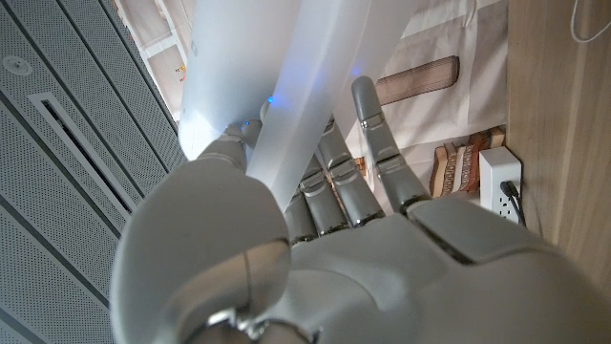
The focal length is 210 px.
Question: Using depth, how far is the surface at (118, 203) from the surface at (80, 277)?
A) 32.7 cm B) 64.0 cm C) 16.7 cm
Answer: A) 32.7 cm

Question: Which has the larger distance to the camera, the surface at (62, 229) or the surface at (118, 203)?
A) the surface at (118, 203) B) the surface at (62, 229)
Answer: A) the surface at (118, 203)

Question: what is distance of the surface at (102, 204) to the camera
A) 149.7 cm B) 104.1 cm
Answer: B) 104.1 cm

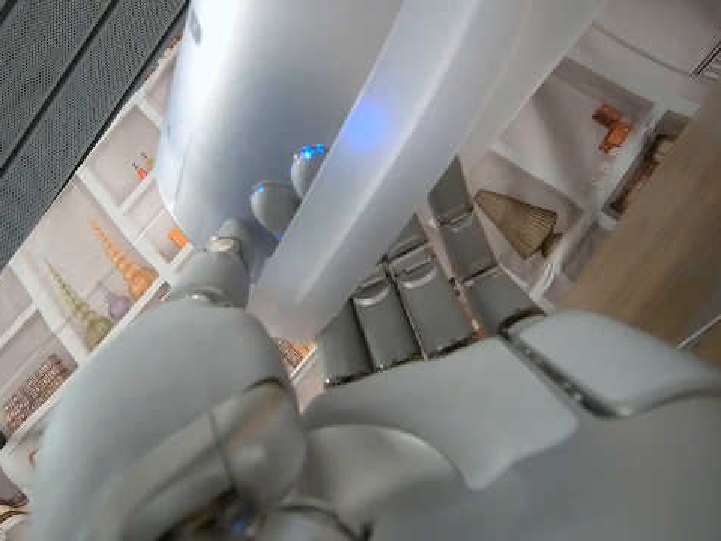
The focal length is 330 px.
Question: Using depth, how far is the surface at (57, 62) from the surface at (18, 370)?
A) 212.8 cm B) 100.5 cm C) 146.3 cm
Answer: B) 100.5 cm

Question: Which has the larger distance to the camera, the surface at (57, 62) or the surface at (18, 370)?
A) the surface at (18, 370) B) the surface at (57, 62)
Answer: B) the surface at (57, 62)

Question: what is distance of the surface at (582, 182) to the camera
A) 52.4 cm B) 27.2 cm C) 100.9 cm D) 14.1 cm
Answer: A) 52.4 cm

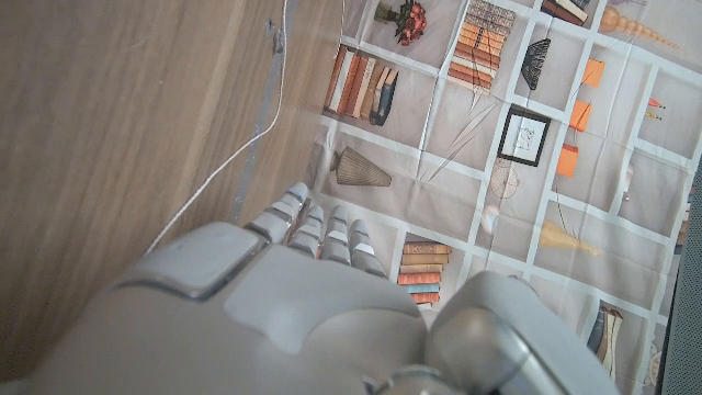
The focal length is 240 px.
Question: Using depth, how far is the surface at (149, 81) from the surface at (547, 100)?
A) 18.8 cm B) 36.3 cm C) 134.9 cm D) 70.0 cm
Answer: D) 70.0 cm

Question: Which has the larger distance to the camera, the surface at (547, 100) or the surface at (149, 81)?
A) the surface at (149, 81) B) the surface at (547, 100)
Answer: B) the surface at (547, 100)

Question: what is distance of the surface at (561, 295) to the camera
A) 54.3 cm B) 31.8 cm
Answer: A) 54.3 cm

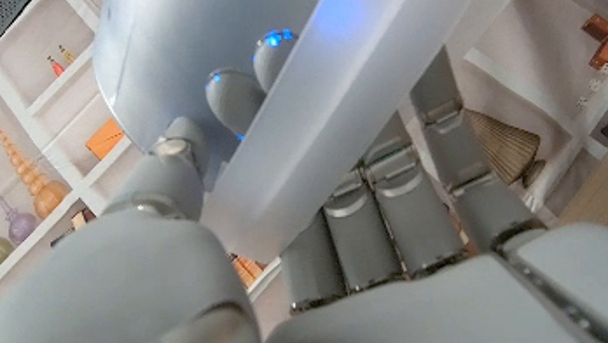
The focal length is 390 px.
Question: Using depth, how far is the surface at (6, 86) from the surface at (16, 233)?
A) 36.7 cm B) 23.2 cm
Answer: B) 23.2 cm

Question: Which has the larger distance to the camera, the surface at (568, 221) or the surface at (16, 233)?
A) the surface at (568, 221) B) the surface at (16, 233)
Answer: B) the surface at (16, 233)

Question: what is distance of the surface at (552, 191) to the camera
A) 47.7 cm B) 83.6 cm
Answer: A) 47.7 cm

